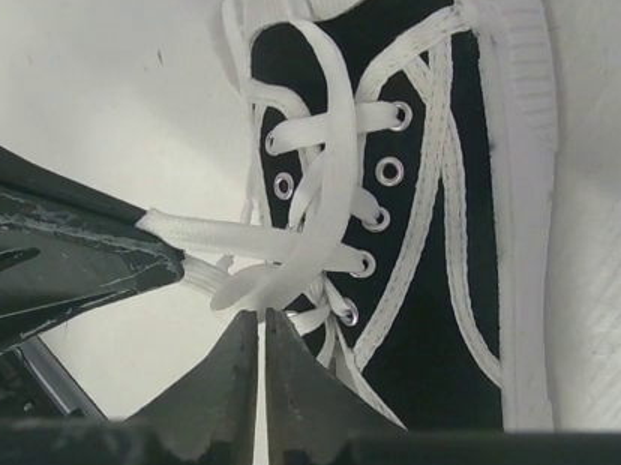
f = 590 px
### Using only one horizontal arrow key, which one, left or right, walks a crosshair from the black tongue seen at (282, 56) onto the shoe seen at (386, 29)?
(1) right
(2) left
(1) right

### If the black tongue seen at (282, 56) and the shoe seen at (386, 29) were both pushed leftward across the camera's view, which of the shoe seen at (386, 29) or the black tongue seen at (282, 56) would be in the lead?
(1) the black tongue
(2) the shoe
(1) the black tongue

